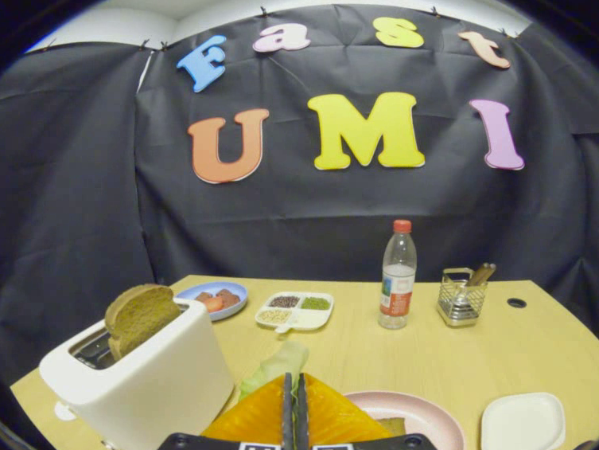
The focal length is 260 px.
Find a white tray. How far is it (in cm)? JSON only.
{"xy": [307, 318], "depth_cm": 52.1}
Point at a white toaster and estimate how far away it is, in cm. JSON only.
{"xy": [155, 396], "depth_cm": 16.8}
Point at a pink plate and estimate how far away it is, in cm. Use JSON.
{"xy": [430, 422], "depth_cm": 22.0}
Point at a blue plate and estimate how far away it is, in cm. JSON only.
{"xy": [211, 287], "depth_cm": 68.1}
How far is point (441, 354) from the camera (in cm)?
37.6
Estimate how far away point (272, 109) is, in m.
0.73
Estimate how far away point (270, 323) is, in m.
0.51
